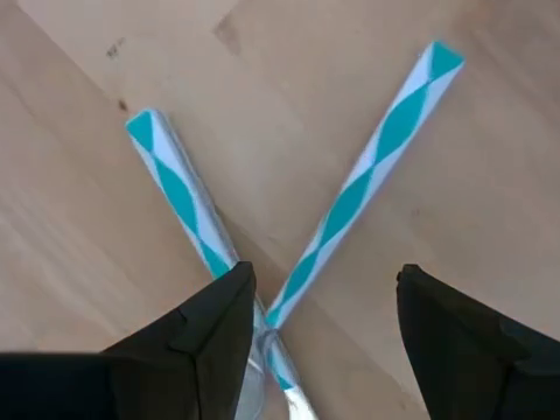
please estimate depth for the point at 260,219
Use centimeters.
14.7 centimeters, roughly.

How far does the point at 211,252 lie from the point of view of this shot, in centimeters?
It's about 14.6 centimeters away.

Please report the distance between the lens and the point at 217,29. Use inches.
Looks like 5.8 inches.

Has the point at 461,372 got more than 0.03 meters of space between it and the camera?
yes

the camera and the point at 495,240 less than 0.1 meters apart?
no

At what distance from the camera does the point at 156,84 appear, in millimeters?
I'd estimate 150 millimeters.

